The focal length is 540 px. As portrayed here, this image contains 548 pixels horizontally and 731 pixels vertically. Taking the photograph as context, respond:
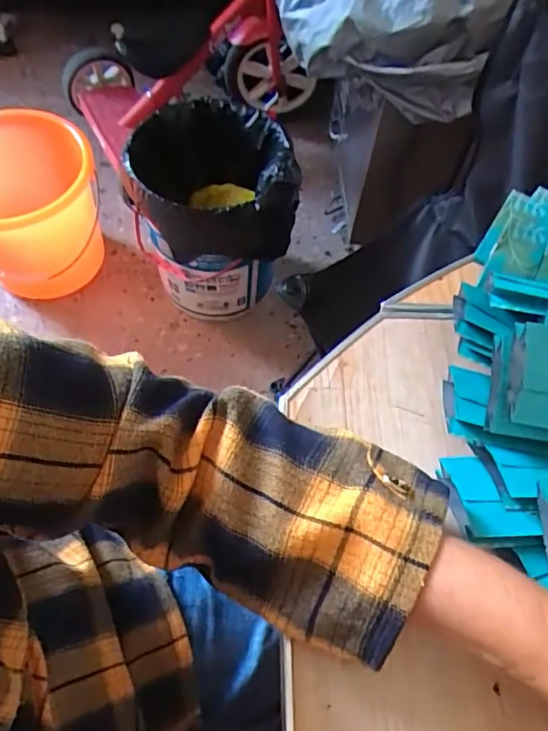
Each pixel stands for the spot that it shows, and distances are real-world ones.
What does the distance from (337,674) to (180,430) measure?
0.481 feet

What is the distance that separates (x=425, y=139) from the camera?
3.131ft

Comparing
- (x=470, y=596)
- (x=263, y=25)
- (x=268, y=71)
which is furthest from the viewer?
(x=268, y=71)

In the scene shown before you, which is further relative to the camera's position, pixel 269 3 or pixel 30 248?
pixel 269 3

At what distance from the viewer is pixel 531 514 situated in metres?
0.292

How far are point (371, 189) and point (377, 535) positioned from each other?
100.1cm

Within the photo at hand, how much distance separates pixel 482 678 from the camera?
0.276 m

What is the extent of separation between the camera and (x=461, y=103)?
86.4cm

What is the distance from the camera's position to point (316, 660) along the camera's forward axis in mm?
275

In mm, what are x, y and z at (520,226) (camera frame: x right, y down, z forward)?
(171, -96, 378)

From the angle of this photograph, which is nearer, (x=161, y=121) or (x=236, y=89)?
(x=161, y=121)

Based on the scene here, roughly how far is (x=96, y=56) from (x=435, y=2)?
102.1 centimetres

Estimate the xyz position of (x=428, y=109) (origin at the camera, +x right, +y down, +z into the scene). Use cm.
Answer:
(25.2, -42.0, 89.0)

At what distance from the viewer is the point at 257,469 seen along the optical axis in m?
0.260

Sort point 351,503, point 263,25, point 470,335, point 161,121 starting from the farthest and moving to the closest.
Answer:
point 263,25, point 161,121, point 470,335, point 351,503

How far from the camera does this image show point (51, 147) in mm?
1153

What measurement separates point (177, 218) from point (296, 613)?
838mm

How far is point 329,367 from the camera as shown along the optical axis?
36.0 cm

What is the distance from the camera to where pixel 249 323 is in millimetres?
1299

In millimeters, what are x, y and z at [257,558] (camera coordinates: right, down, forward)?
(-8, 91, 257)

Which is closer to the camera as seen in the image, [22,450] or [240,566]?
[22,450]

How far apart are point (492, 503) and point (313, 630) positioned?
0.390 ft

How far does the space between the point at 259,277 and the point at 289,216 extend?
0.504 feet
